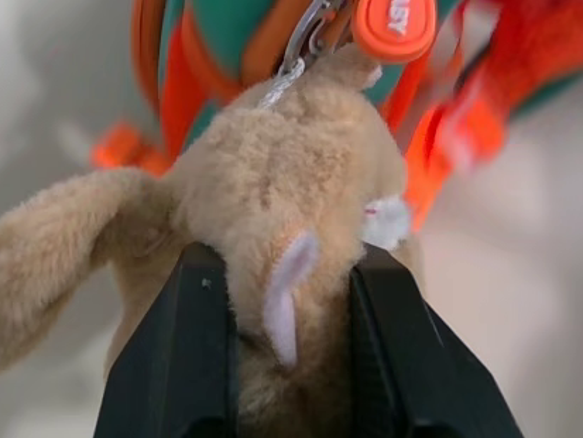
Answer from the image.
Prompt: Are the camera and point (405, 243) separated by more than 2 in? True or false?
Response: true

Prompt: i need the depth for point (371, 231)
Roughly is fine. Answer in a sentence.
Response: It's roughly 4 in from the lens.

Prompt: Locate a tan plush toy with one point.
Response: (267, 197)

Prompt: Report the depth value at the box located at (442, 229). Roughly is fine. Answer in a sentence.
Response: I don't see the box anywhere in the frame.

